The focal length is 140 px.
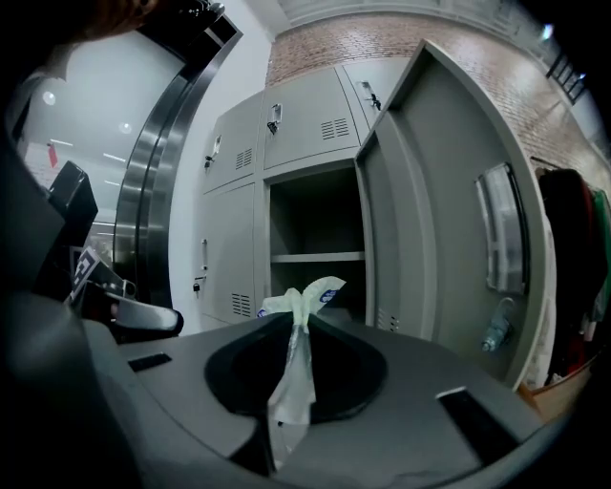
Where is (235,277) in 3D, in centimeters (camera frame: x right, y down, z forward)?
(-20.1, 10.0, 38.9)

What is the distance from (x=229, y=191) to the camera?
42.1 cm

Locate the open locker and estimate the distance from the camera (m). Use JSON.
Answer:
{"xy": [314, 239], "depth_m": 0.671}

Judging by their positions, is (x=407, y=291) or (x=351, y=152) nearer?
(x=407, y=291)

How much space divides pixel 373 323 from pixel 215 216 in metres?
0.543

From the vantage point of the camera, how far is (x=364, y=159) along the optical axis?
269mm

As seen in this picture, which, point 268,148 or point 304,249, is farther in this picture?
point 304,249

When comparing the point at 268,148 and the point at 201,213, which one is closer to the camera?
the point at 268,148

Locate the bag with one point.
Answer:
[294,382]

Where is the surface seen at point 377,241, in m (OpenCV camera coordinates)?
(0.140, -0.004, 0.258)

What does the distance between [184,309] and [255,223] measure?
453mm

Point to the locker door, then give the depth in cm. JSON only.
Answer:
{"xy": [431, 249], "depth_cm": 12.9}

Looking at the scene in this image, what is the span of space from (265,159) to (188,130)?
0.459 meters

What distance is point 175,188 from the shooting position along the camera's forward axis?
416 millimetres

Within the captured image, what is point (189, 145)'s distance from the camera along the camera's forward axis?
44.5cm

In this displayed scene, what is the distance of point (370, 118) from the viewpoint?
277 millimetres

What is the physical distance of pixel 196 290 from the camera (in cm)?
41.5

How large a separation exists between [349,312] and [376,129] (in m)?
0.522

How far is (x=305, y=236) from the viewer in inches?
27.01

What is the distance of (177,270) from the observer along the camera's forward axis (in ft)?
1.391
